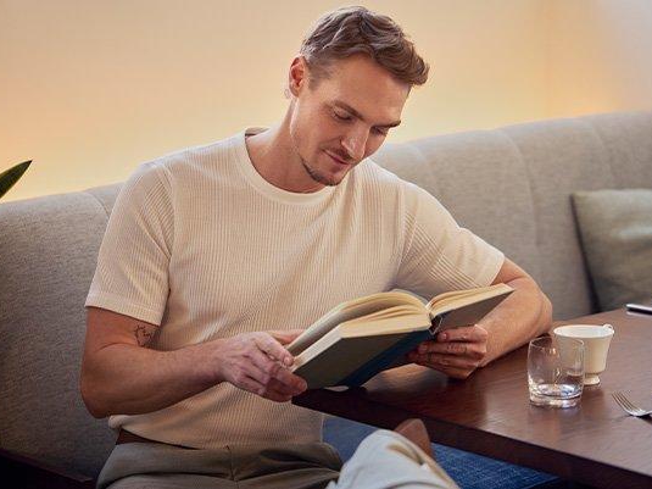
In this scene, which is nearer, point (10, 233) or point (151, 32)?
point (10, 233)

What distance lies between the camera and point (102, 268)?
2.05 metres

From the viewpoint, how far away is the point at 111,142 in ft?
9.90

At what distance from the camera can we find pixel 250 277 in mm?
2135

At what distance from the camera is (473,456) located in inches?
106

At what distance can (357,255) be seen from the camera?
2.23 m

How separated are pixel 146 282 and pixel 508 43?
2.39m

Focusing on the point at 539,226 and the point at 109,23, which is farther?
the point at 539,226

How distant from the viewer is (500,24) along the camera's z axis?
4098mm

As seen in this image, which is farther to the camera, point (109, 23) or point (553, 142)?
point (553, 142)

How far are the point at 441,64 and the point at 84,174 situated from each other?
1.40 metres

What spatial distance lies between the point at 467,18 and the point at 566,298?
1009mm

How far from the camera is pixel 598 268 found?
3.54 metres

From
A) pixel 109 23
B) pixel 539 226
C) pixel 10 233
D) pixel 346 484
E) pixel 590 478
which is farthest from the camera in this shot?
pixel 539 226

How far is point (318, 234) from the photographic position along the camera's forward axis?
7.23 feet

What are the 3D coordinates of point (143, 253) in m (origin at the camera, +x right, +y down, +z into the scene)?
(-0.30, 0.01, 2.07)

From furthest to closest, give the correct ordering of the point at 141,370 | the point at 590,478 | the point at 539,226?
the point at 539,226, the point at 141,370, the point at 590,478

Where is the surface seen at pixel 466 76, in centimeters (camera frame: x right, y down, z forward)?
(45, -54, 402)

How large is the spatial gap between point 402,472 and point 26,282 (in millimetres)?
1452

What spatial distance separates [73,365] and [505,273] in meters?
0.85

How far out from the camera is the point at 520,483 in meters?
2.53

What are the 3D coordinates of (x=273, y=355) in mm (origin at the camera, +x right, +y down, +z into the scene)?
(-75, 159, 1791)

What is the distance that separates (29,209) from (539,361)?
110cm
